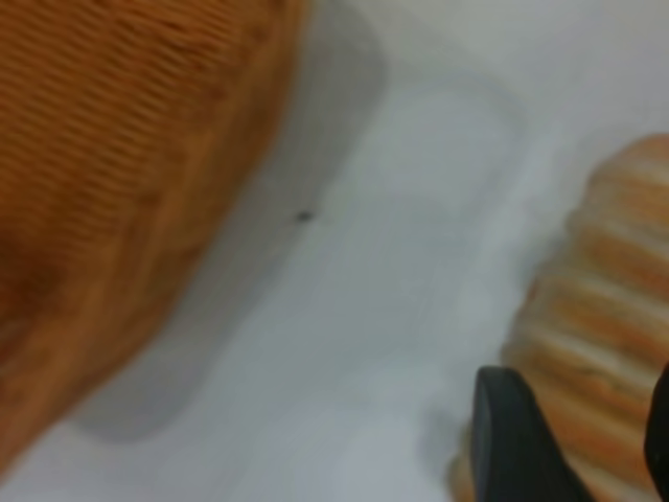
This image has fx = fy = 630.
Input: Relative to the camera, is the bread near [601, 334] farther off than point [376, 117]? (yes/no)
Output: no
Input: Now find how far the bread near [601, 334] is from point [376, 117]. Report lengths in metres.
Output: 0.124 metres
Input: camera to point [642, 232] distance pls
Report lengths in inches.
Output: 7.6 inches
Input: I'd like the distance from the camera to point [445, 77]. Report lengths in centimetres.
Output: 25.6 centimetres
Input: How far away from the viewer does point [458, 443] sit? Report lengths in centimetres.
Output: 23.7 centimetres
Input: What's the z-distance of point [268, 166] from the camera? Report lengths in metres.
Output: 0.272 metres
